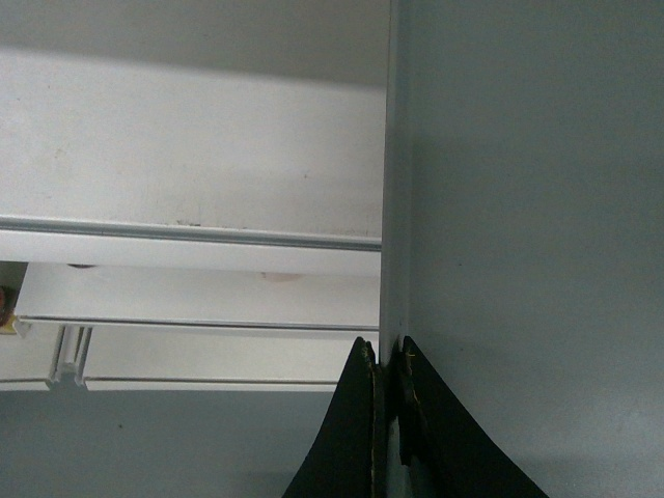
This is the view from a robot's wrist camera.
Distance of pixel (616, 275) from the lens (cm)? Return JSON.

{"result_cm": 11.4}

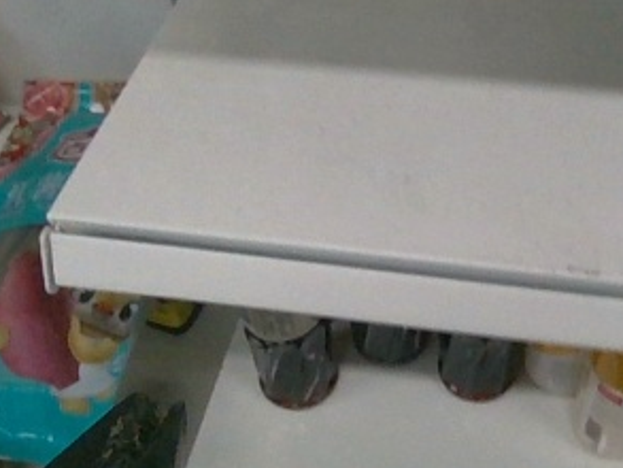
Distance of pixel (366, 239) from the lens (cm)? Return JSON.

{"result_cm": 40.2}

